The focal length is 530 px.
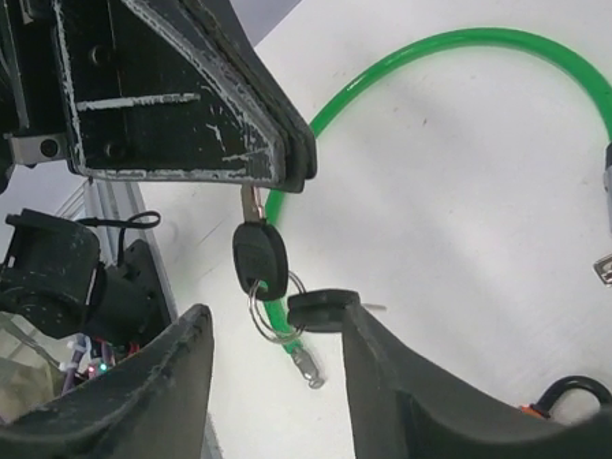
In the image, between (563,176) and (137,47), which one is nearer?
(137,47)

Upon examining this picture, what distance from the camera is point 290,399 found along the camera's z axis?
36.8 centimetres

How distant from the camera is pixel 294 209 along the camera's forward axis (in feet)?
1.513

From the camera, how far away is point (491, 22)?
1.428 ft

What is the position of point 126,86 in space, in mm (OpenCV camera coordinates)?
(-58, -46, 172)

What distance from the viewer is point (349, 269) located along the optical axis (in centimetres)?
39.5

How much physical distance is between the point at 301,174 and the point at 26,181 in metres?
0.691

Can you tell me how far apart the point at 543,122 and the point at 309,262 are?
0.193m

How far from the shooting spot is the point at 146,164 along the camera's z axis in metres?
0.169

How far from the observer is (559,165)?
13.40 inches

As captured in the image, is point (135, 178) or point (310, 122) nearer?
point (135, 178)

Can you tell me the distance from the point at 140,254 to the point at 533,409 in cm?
40.8

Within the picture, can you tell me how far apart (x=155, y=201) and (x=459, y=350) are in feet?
1.320

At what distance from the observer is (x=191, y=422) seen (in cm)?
11.6

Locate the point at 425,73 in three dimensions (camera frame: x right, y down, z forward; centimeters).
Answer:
(9.9, -12.9, 45.0)

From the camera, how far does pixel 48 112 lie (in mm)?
178

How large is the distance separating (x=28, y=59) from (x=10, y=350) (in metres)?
0.618

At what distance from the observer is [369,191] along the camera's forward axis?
0.422 meters

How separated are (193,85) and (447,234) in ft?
0.828

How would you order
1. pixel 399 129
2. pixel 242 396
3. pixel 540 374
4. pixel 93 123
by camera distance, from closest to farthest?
pixel 93 123 → pixel 540 374 → pixel 242 396 → pixel 399 129

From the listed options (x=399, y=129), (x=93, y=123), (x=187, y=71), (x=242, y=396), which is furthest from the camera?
(x=399, y=129)

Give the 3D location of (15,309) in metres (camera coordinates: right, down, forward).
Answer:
(-0.228, 0.063, 0.403)

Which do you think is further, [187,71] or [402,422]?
[187,71]
